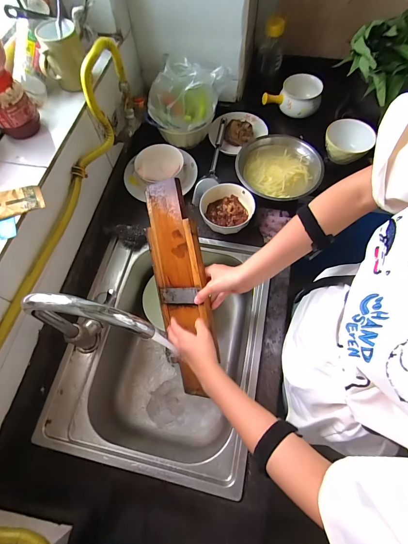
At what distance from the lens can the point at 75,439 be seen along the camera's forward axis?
575 millimetres

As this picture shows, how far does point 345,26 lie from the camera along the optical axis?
35.37 inches

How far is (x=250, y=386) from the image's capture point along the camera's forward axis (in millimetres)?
611

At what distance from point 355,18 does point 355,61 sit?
341 millimetres

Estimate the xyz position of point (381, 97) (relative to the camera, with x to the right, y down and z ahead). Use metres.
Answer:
(0.410, -0.404, 0.650)

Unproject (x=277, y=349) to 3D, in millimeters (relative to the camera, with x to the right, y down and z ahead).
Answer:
(167, 175, 635)

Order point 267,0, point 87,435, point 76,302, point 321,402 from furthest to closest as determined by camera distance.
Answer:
point 267,0, point 87,435, point 321,402, point 76,302

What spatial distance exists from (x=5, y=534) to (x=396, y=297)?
1.950ft

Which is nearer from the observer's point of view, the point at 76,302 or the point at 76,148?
the point at 76,302

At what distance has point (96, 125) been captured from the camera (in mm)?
700

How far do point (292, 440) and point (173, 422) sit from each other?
0.458 m

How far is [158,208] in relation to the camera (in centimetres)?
58.2

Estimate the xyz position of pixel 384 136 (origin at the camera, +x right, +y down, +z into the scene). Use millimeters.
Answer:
(213, -159, 331)

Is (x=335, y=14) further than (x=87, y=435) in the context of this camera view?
Yes

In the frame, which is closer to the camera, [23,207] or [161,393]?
[23,207]

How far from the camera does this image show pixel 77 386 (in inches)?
24.69

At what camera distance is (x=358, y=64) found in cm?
70.3

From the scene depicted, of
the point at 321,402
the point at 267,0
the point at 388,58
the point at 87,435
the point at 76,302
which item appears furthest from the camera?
the point at 267,0

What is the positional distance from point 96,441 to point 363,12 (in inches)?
54.82

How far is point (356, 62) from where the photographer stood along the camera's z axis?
703mm

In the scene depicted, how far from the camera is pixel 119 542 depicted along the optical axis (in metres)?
0.517

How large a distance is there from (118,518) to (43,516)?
129mm

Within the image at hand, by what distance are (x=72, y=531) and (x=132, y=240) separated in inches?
23.04
